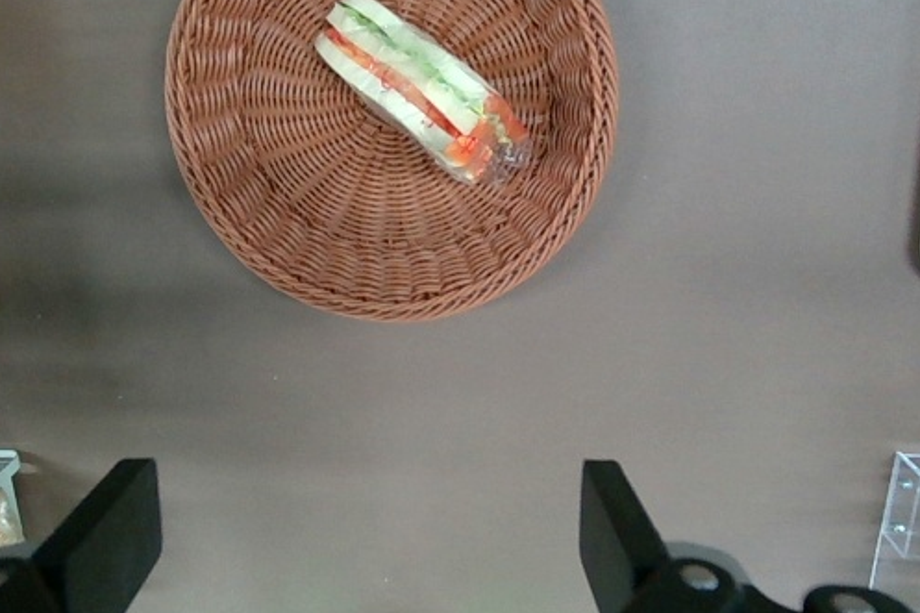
Operator: Is the reddish-brown wicker basket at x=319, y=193 on the left or right of the gripper as seen in the photo? Answer in JSON.
Robot: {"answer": "left"}
Operator: According to the camera on the gripper, do we move up or down to point at the reddish-brown wicker basket? Answer in JSON.
Robot: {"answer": "up"}
